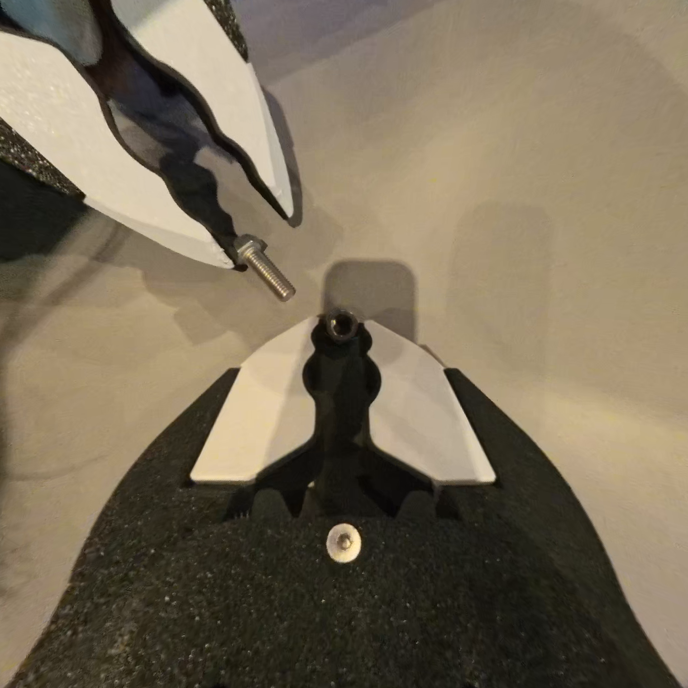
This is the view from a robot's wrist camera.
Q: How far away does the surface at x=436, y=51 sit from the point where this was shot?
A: About 19.4 cm.
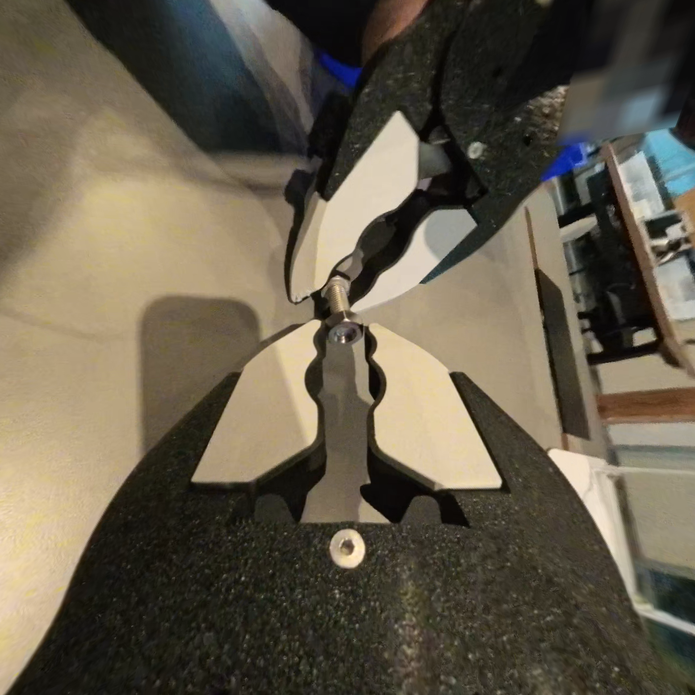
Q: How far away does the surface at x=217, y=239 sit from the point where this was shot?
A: About 14.7 cm.
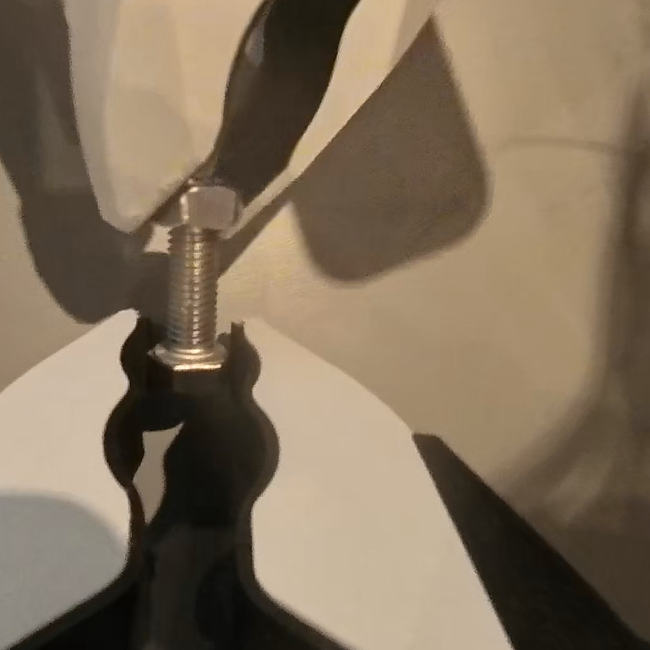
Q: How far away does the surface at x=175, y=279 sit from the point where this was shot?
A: About 11.7 cm.
